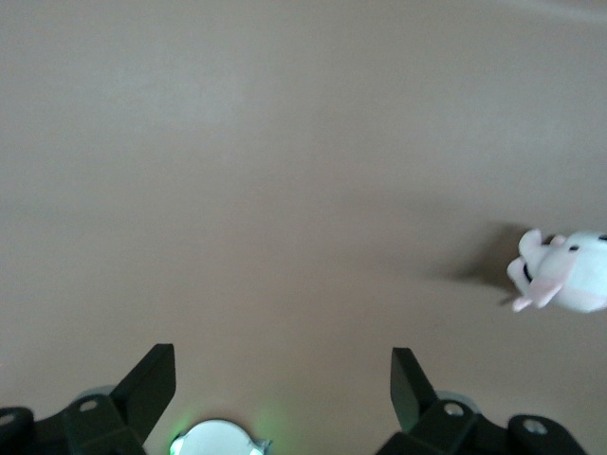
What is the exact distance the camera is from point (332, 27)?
0.55 meters

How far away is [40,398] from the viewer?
2.326 ft

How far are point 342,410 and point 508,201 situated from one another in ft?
1.59

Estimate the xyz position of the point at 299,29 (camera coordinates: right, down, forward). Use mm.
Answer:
(-11, -304, 550)

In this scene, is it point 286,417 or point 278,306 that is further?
point 286,417

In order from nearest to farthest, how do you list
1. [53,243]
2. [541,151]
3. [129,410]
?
[129,410] < [541,151] < [53,243]

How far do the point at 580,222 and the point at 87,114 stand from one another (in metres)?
0.83

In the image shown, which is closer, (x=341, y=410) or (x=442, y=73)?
(x=442, y=73)

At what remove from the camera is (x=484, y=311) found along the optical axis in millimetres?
650

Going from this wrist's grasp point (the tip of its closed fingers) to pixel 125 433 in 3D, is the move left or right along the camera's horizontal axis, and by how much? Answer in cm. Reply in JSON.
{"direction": "left", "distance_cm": 3.3}

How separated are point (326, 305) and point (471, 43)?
480mm

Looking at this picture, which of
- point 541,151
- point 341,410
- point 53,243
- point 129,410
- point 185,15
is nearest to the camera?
point 129,410

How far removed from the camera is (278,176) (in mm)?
602

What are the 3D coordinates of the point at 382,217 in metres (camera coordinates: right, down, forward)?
(0.128, -0.023, 0.615)

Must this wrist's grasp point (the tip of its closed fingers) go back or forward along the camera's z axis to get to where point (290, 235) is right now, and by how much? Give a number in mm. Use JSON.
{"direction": "forward", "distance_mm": 460}

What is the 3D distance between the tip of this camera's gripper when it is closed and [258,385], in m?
0.58

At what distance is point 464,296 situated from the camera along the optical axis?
0.64 meters

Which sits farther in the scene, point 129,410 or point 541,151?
point 541,151

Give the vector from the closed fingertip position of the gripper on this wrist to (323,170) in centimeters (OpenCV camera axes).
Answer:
(3.9, -16.2, 43.4)

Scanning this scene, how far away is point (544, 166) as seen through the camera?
593 millimetres

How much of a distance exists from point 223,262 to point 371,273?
25.7cm

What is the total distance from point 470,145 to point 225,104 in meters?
0.40

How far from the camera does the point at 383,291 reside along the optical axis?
645mm

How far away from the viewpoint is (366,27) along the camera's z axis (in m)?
0.55

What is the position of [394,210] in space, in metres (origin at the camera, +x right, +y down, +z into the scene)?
(0.146, -0.034, 0.612)

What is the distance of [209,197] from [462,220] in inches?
16.73

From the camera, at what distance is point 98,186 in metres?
0.61
